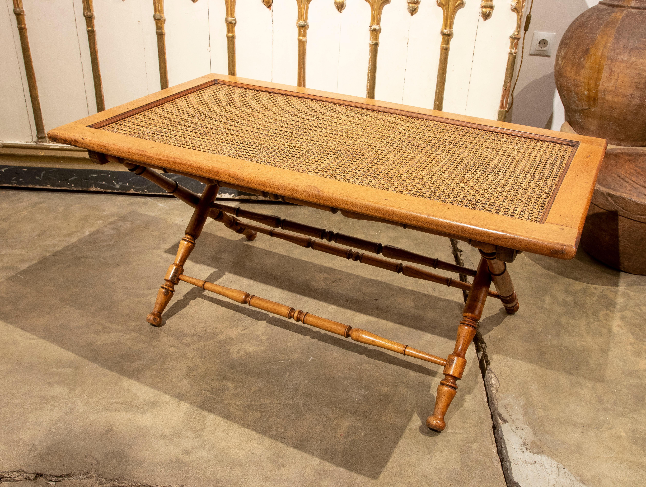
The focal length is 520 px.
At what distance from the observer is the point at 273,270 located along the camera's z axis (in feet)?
8.00

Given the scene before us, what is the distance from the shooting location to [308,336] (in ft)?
6.72

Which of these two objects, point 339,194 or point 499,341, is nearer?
point 339,194

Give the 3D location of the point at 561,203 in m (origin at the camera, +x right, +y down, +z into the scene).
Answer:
(0.61, -0.10, 1.32)

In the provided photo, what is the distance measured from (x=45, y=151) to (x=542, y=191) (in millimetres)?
2691

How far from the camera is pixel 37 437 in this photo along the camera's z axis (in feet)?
5.11

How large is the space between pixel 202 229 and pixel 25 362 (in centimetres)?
106

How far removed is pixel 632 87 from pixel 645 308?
1.04m

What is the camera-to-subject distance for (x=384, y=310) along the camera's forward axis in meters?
2.20

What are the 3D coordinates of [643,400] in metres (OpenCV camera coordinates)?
(1.11, 0.54, 1.79)

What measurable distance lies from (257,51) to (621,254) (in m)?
2.09

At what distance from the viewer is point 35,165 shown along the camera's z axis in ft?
9.80

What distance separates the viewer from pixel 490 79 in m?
2.65

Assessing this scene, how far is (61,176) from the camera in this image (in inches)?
118

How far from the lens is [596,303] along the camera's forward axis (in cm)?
228

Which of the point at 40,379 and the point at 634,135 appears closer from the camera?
the point at 40,379

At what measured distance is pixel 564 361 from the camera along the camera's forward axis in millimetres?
1952

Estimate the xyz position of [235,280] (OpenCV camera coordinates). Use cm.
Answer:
(-40, 17, 235)

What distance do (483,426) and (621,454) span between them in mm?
412

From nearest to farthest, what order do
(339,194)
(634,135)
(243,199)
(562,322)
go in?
(339,194) < (562,322) < (634,135) < (243,199)

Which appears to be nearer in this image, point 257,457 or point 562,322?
point 257,457

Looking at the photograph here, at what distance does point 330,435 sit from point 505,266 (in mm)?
803

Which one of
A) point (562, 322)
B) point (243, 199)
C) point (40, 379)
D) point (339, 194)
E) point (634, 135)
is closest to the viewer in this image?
point (339, 194)
